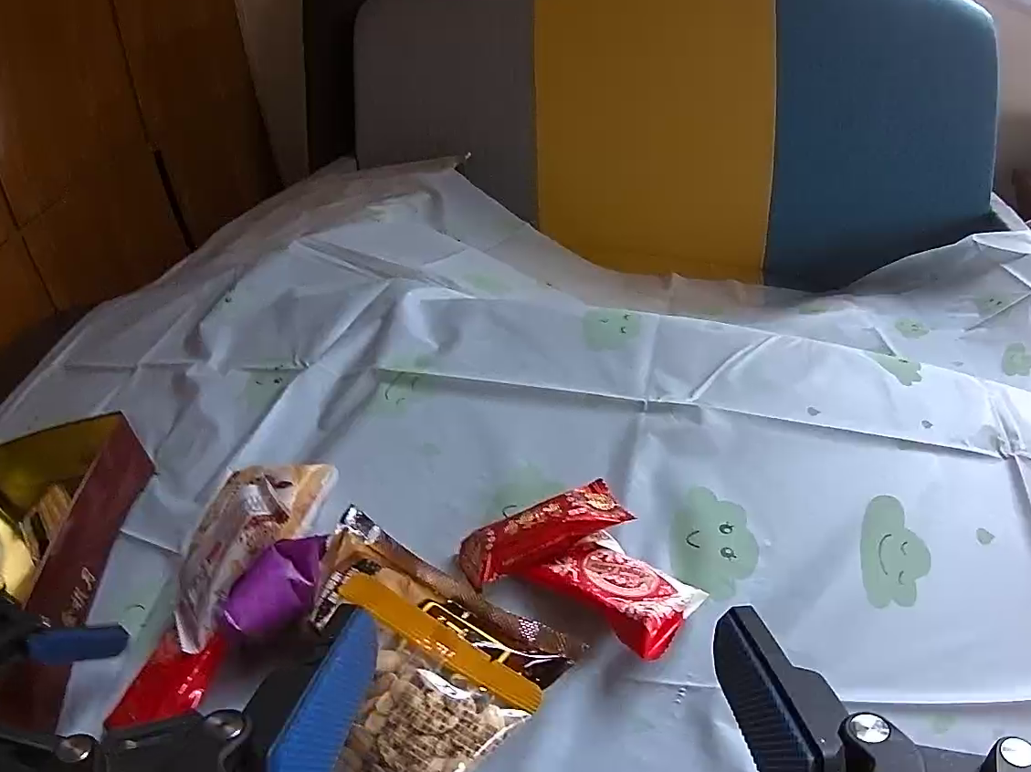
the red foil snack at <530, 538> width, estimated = 2.6 centimeters
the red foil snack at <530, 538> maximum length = 8.0 centimeters
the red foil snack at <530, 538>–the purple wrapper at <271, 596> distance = 11.6 centimeters
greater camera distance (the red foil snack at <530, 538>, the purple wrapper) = the red foil snack
